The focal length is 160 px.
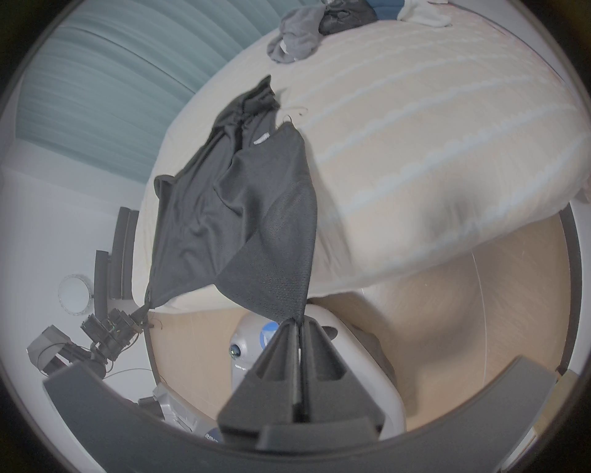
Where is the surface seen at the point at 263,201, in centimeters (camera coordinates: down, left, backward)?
(-4.5, 4.0, -19.8)

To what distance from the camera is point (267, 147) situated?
0.215 m

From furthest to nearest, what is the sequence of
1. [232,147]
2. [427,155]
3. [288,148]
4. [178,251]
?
1. [178,251]
2. [232,147]
3. [288,148]
4. [427,155]

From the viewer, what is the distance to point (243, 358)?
368 mm

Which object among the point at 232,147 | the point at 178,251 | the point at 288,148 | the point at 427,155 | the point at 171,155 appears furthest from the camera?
the point at 171,155

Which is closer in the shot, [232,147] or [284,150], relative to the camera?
[284,150]

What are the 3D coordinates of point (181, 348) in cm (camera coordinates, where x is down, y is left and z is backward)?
(91.3, 92.8, -96.8)

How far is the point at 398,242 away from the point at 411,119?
145 mm

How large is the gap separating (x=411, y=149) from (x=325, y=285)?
0.575ft

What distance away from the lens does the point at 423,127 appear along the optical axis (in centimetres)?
12.4

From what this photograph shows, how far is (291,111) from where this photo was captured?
0.229 m

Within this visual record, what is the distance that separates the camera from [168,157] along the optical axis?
59.7cm

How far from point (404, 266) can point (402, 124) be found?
0.519 feet

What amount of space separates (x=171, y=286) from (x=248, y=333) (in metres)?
0.236

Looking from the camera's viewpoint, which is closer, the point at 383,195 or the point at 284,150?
the point at 383,195

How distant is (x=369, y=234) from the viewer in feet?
0.474

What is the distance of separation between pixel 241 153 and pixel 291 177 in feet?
0.417

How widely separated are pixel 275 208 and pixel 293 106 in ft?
0.672

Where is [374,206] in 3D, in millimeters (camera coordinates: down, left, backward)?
(-29, -78, -144)

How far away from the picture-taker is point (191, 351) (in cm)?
89.5

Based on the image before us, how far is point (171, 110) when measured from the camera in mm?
1059

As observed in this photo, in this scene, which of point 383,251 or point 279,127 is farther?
point 279,127

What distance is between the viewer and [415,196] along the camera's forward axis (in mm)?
125
